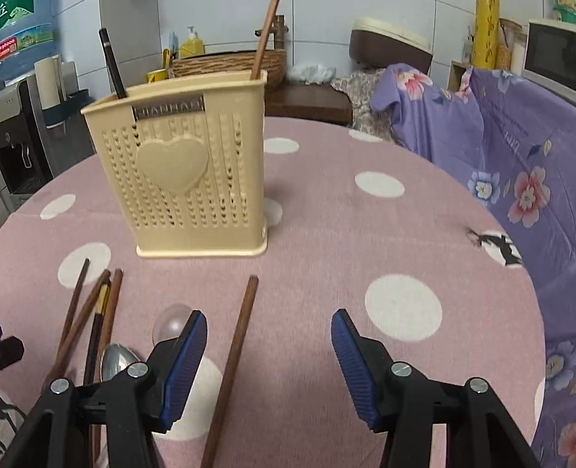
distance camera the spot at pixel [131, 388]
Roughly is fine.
It's 6 cm away.
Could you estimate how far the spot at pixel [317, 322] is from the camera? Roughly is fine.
21 cm, roughly.
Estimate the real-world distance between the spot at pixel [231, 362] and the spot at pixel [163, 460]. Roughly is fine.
Around 9 cm.
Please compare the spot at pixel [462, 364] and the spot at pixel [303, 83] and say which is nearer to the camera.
Going with the spot at pixel [462, 364].
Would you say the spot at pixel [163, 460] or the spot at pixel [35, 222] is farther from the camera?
My answer is the spot at pixel [35, 222].
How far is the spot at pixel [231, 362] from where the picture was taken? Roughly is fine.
I'd estimate 18 cm.
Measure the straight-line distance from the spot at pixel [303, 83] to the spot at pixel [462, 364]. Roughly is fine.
Somewhere around 108 cm.
